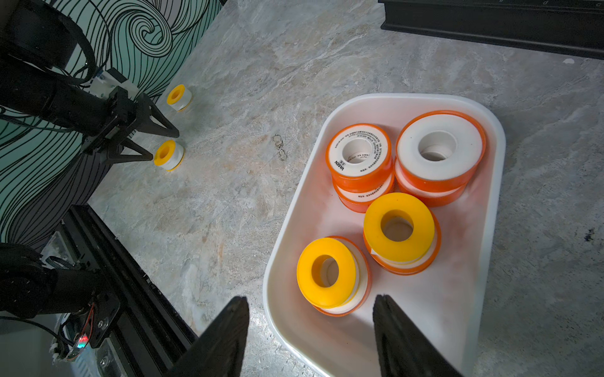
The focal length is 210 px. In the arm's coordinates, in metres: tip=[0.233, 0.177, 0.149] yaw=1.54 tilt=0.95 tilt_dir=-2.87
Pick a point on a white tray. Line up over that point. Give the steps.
White tray: at (439, 296)
Going straight down, the gripper lands at: (354, 298)
Gap right in the image ≈ 0.070 m
Gap up in the image ≈ 0.002 m
Image right, in the arm's axes = (cos(yaw), sin(yaw)) = (cos(1.54), sin(1.54)) = (0.031, 1.000)
Image up, in the arm's axes = (-sin(yaw), cos(yaw)) = (-1.000, 0.031)
Move = gap right × image right + gap up × image up = 0.070 × (0.031, 1.000) + 0.002 × (-1.000, 0.031) = (0.000, 0.070) m
Goal = tip + move = (0.233, 0.177) + (0.000, 0.070) = (0.233, 0.247) m
Distance to move = √(0.000² + 0.070²) = 0.070 m
Lined up before moving (within 0.02 m)? 0.070 ≥ 0.02, so no
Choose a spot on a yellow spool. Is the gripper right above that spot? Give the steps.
Yellow spool: at (397, 204)
Going straight down, the gripper lands at: (354, 298)
Gap right in the image ≈ 0.046 m
Gap up in the image ≈ 0.072 m
Image right, in the arm's axes = (cos(yaw), sin(yaw)) = (cos(1.54), sin(1.54)) = (0.031, 1.000)
Image up, in the arm's axes = (-sin(yaw), cos(yaw)) = (-1.000, 0.031)
Move = gap right × image right + gap up × image up = 0.046 × (0.031, 1.000) + 0.072 × (-1.000, 0.031) = (-0.071, 0.048) m
Goal = tip + move = (0.233, 0.177) + (-0.071, 0.048) = (0.162, 0.225) m
Distance to move = √((-0.071)² + 0.048²) = 0.086 m
Lined up (within 0.02 m)? 0.086 ≥ 0.02, so no
